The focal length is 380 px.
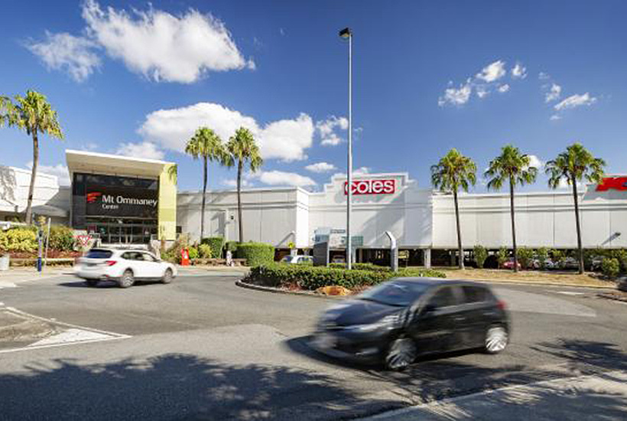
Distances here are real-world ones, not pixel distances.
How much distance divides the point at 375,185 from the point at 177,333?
33737 millimetres

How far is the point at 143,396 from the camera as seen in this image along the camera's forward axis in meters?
4.71

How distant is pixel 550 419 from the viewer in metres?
4.39

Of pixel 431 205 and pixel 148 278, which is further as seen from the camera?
pixel 431 205

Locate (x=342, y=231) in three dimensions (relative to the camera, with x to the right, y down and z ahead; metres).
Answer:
(3.17, 2.26, 41.16)

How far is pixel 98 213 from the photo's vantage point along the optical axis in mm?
36375

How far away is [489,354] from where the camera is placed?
7.21m

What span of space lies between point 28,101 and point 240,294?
26099 millimetres

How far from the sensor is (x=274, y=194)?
41.5 m

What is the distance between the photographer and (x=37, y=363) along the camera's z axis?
19.5 ft

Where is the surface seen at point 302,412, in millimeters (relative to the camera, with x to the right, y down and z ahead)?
(-128, 2324, 4410)

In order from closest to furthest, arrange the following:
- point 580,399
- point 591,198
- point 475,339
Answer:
point 580,399 → point 475,339 → point 591,198

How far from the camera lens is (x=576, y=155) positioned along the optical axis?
31078 millimetres

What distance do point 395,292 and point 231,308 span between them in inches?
252

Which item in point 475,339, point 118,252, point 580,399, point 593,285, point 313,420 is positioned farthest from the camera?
point 593,285

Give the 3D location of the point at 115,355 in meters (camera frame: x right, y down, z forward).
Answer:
(-3.32, 2.43, 6.41)

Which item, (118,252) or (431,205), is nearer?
(118,252)

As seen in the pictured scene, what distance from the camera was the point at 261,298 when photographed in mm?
14000

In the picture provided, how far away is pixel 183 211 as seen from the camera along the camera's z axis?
44688mm

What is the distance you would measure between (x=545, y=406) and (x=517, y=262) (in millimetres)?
33027

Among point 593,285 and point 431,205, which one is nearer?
point 593,285

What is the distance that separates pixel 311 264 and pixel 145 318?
1306cm

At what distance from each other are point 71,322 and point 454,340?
851 cm
